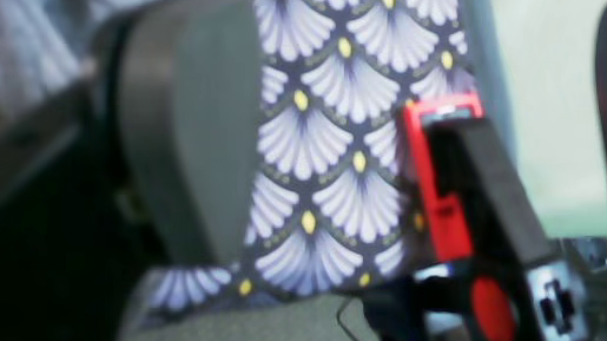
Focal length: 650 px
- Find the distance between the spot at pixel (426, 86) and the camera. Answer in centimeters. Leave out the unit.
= 22.4
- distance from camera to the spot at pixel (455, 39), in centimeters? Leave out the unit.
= 22.7
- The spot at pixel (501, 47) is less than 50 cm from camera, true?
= yep
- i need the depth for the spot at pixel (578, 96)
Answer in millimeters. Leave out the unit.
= 240
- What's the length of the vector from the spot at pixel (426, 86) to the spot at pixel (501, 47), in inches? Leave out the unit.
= 1.5
